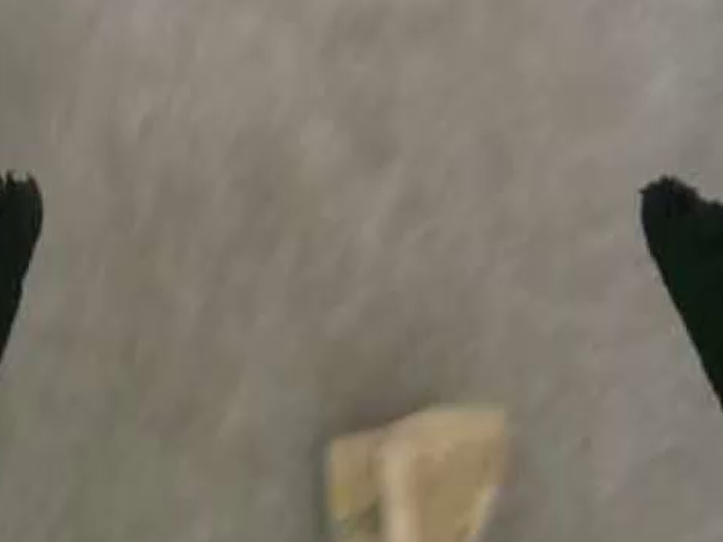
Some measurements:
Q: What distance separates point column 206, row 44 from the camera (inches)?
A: 15.8 inches
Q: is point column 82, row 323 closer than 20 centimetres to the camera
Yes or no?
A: No
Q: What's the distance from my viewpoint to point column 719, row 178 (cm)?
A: 44.2 centimetres
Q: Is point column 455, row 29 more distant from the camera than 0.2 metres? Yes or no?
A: Yes
